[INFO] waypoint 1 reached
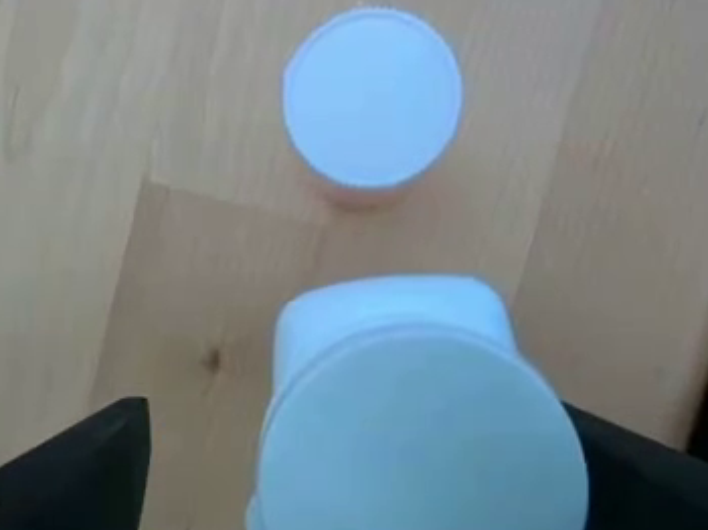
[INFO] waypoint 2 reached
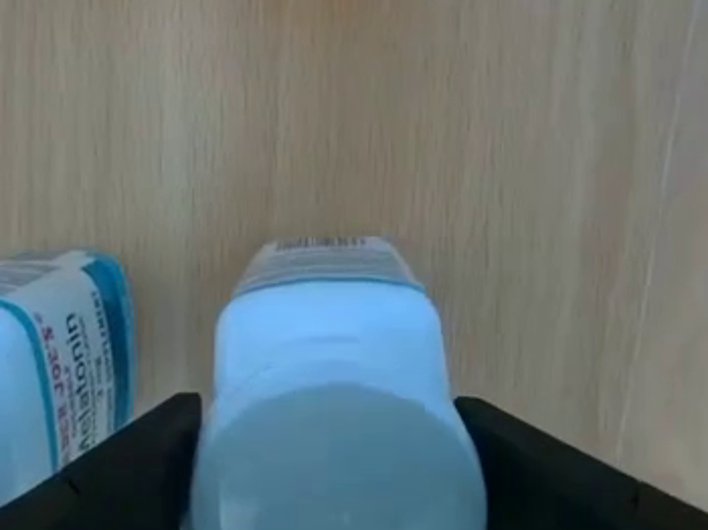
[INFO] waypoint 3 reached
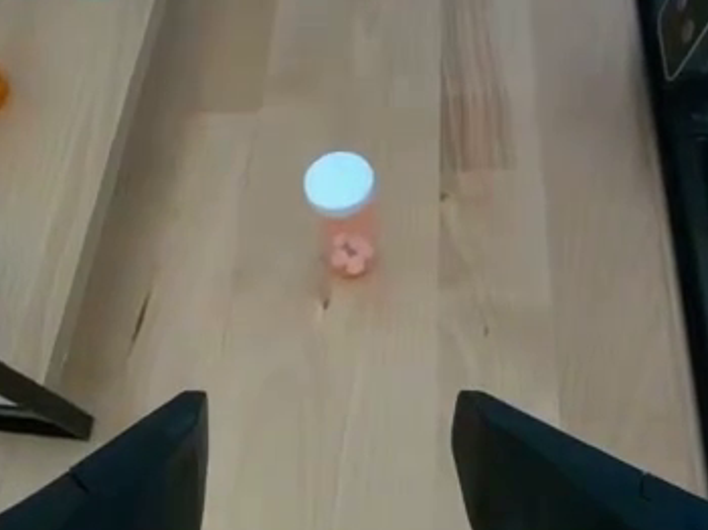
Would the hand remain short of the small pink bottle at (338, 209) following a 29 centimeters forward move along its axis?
No
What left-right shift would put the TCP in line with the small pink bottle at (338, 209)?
1.6 centimeters to the right
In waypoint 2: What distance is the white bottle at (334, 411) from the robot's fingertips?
2.9 centimeters
